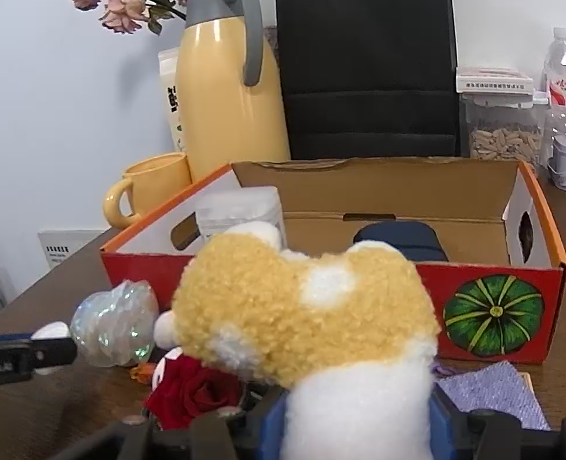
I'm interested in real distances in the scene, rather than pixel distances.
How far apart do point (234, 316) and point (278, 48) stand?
1.919ft

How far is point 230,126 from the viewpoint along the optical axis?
0.534 metres

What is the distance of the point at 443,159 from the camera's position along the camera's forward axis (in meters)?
0.418

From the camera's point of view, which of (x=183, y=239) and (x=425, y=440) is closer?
(x=425, y=440)

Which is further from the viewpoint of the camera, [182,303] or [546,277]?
[546,277]

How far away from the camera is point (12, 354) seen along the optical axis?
0.184 m

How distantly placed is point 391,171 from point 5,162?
1.303 meters

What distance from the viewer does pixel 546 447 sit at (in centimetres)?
7.2

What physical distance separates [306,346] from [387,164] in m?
0.357

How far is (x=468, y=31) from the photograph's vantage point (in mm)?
586

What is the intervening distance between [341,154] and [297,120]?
0.087 meters

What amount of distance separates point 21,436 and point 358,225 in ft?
1.236

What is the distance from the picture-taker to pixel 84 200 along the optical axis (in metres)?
1.107

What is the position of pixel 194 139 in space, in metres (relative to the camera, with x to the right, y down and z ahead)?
(-0.119, -0.120, 0.561)

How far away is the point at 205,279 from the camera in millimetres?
128

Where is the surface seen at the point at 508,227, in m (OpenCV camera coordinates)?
(0.219, -0.008, 0.388)

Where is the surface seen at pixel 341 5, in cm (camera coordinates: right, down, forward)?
(6.9, -32.1, 55.8)

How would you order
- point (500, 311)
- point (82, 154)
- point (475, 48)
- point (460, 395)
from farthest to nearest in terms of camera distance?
point (82, 154) → point (475, 48) → point (500, 311) → point (460, 395)

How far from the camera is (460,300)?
8.96 inches

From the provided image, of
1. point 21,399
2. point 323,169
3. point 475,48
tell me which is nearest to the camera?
point 21,399

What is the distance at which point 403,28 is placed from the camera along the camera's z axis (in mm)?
528

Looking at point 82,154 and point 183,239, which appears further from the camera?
point 82,154

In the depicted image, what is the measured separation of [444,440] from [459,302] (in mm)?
154
